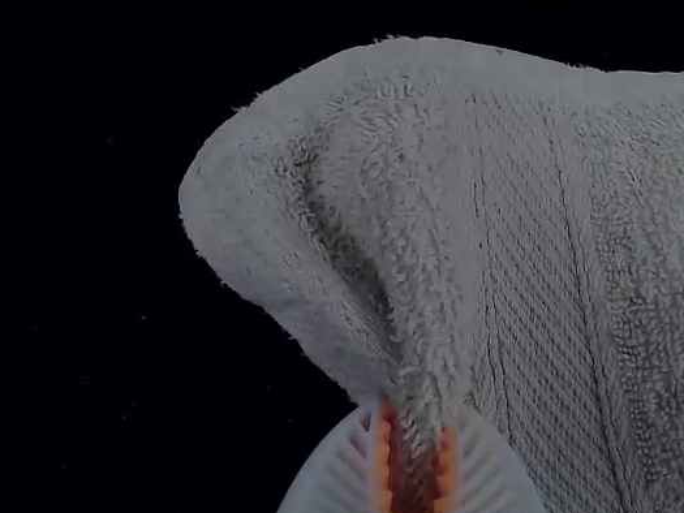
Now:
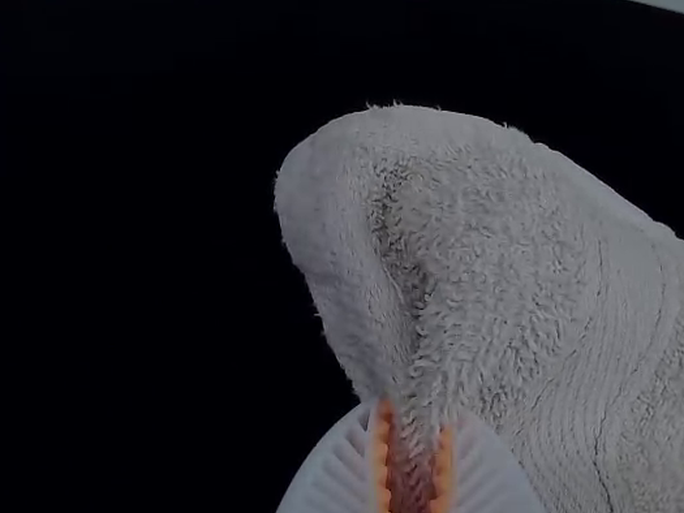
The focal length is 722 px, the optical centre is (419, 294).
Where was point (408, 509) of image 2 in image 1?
moved
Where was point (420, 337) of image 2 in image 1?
moved
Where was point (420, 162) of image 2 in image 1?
moved
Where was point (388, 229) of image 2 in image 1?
moved
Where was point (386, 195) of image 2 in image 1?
moved
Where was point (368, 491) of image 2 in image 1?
moved
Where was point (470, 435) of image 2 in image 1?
moved
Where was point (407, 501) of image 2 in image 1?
moved
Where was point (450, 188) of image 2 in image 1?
moved
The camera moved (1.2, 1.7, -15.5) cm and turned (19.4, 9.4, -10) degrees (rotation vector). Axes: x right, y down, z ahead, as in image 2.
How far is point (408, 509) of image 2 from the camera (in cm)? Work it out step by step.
Same point in image 1: it moved, so can't triangulate
Depth by eye ~ 11.5 cm
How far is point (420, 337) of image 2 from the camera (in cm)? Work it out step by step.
Same point in image 1: it moved, so can't triangulate
Depth by eye ~ 13.3 cm
